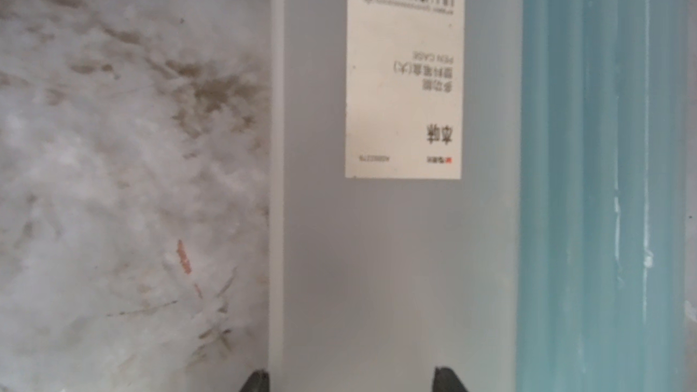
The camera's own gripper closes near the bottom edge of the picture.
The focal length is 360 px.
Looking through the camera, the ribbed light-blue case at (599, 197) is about 12.1 centimetres away.
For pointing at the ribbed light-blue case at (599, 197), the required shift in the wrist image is up.
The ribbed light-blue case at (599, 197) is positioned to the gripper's right.
